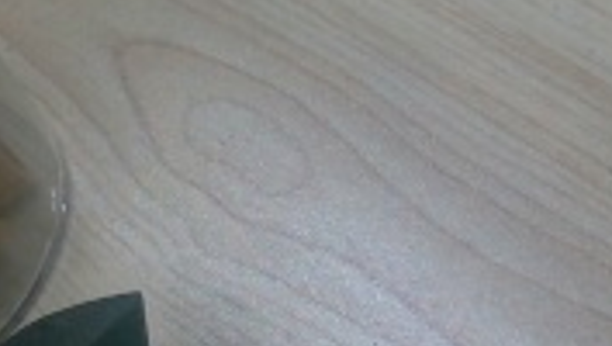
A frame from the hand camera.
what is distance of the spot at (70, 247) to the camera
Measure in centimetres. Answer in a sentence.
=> I'd estimate 10.1 cm.
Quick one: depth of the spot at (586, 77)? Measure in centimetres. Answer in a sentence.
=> It's roughly 10.2 cm from the lens.
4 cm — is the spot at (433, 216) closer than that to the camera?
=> No
